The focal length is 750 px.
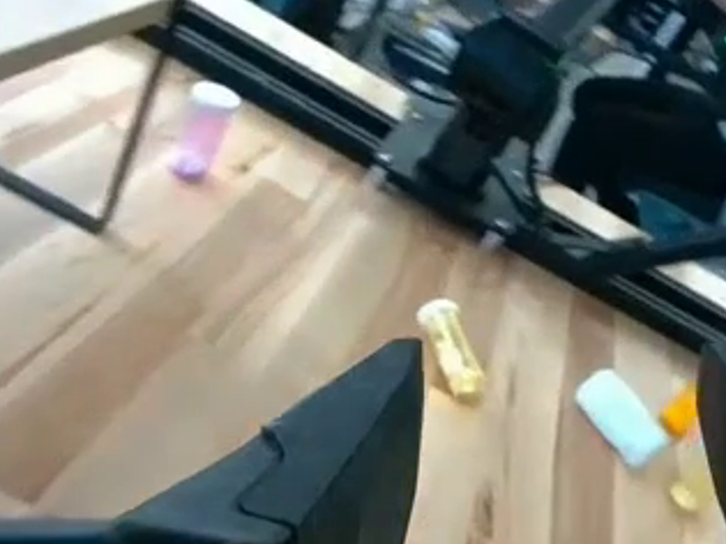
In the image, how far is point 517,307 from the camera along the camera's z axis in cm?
56.3

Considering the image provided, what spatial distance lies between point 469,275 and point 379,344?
129mm

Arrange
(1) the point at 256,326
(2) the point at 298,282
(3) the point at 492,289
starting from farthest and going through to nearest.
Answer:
(3) the point at 492,289 → (2) the point at 298,282 → (1) the point at 256,326

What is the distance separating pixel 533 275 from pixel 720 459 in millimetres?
527

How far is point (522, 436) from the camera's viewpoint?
17.85 inches

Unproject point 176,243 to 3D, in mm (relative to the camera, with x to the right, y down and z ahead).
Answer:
(-107, -17, 469)

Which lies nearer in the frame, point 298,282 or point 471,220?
point 298,282

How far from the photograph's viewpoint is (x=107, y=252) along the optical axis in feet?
1.442

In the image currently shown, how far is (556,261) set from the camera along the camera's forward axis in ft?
2.022

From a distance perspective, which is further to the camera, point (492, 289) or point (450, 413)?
point (492, 289)

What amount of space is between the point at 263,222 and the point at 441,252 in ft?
0.458

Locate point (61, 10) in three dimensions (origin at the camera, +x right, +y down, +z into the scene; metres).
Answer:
(-0.114, -0.101, 0.310)

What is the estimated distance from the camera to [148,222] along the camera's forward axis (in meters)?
0.472

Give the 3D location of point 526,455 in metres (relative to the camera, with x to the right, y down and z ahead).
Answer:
(0.099, 0.110, 0.443)

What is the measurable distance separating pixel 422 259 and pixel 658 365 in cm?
21.4

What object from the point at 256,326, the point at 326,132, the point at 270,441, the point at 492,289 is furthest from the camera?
the point at 326,132

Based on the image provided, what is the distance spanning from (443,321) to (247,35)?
1.115 ft

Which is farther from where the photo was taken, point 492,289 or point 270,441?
point 492,289

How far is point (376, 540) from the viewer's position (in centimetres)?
8.2

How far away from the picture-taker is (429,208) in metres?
0.620

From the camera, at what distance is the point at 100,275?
42.5cm

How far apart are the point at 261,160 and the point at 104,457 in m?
0.283

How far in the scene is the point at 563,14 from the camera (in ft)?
1.742
